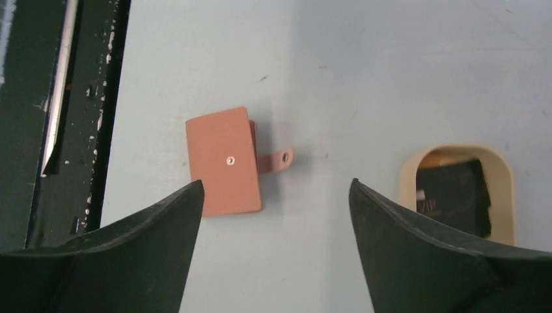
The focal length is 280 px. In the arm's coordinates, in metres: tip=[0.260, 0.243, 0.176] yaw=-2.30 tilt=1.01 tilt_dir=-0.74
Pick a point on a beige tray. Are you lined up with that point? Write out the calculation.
Beige tray: at (461, 151)
Going straight down, the gripper lands at: (274, 188)
Offset right in the picture ~ 0.197 m
Offset up in the picture ~ 0.038 m
Picture right, in the arm's axes = (cos(yaw), sin(yaw)) = (cos(-2.30), sin(-2.30)) = (-0.666, -0.746)
Picture up, in the arm's axes = (-sin(yaw), cos(yaw)) = (0.746, -0.666)
Move = offset right * picture right + offset up * picture up = 0.197 * (-0.666, -0.746) + 0.038 * (0.746, -0.666) = (-0.103, -0.172) m
Target = tip + move = (0.260, 0.243) + (-0.103, -0.172) = (0.157, 0.071) m
Length of the move = sqrt((-0.103)**2 + (-0.172)**2) = 0.200 m
Lined up (within 0.02 m)? 0.200 >= 0.02, so no
